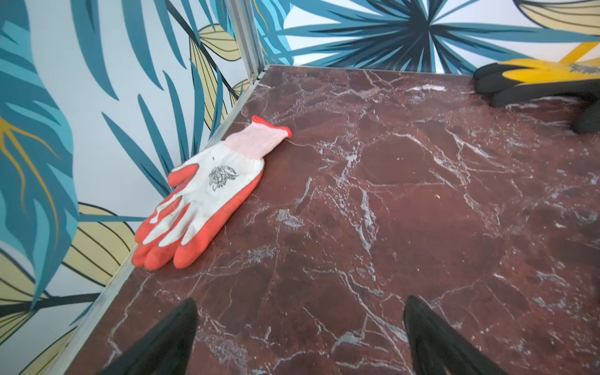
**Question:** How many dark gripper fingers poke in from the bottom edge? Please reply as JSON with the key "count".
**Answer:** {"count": 2}

**Question:** Where along the depth axis is point (320,21), counting from the camera in centimetres?
**Answer:** 36.9 centimetres

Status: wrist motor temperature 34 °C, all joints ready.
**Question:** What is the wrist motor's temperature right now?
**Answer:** The wrist motor is at 34 °C.

**Question:** Looking at this photo, would you say the orange glove near (208,191) is nearer to the camera than point (169,244)? Reply YES or NO.
**Answer:** NO

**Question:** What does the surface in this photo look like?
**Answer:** Dark reddish-brown with pale marble veins

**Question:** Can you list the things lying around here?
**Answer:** White and orange glove, yellow and black glove

